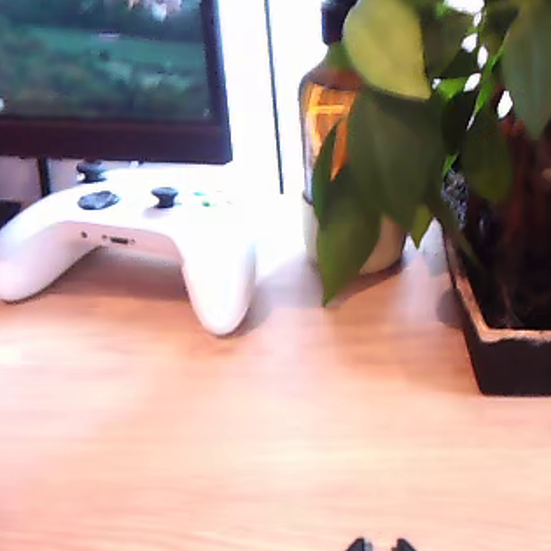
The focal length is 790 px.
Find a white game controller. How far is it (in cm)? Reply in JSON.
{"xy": [118, 212], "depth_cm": 44.5}
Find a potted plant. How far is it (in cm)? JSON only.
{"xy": [541, 116], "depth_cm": 28.3}
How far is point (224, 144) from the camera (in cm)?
34.5
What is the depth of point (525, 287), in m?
0.435
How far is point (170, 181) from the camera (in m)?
0.472
